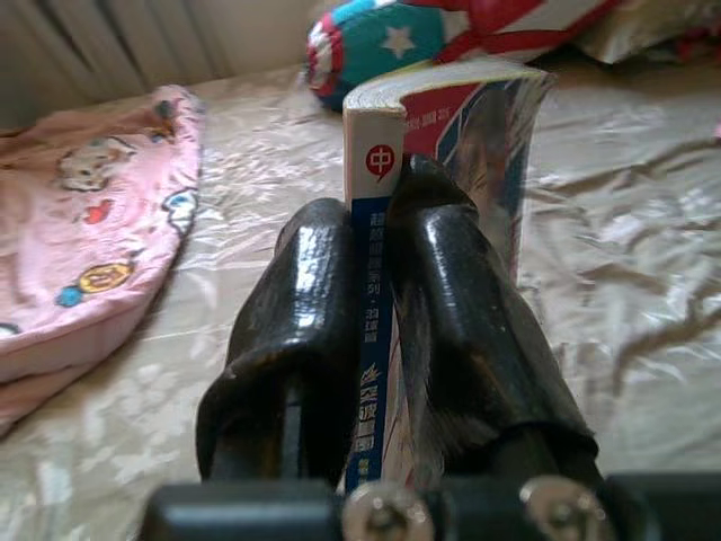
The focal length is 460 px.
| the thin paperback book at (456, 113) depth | 11 cm |
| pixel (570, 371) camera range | 50 cm |
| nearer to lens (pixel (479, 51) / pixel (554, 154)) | pixel (554, 154) |
